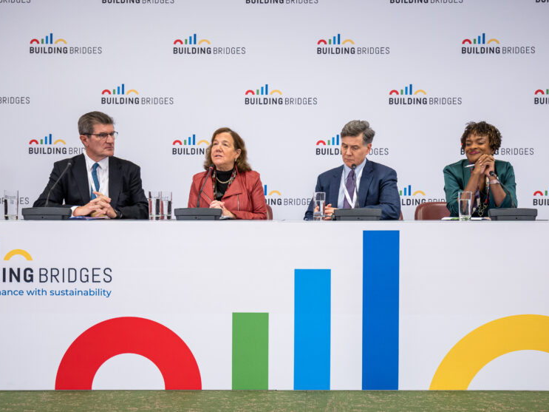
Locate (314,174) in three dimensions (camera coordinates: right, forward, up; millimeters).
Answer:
(383, 4821, 297)

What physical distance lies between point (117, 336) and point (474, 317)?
1699mm

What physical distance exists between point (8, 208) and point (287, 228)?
5.00 ft

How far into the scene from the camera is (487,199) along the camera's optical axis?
3.50 meters

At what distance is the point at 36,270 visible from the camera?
7.91 ft

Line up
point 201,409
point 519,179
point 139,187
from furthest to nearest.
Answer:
point 519,179 → point 139,187 → point 201,409

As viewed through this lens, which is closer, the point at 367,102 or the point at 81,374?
the point at 81,374

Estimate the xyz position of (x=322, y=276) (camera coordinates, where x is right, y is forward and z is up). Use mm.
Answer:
(230, 2408, -336)

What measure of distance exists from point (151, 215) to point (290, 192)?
225 cm

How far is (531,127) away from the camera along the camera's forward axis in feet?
15.6

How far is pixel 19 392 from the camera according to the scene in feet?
7.83

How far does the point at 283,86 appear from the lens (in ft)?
15.8

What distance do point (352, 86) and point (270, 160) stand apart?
1.05m

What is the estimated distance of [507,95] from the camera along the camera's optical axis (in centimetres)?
477

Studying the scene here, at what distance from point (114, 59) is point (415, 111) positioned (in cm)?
292

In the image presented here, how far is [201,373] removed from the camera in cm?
241

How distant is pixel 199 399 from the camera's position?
2301mm

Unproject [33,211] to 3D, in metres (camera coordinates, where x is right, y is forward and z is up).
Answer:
(-1.18, 2.47, -0.03)

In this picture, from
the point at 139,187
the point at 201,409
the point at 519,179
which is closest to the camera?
the point at 201,409

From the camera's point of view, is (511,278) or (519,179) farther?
(519,179)

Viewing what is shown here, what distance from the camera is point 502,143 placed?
15.6 feet

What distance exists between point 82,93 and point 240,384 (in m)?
3.53

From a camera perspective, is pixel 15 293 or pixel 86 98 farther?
pixel 86 98
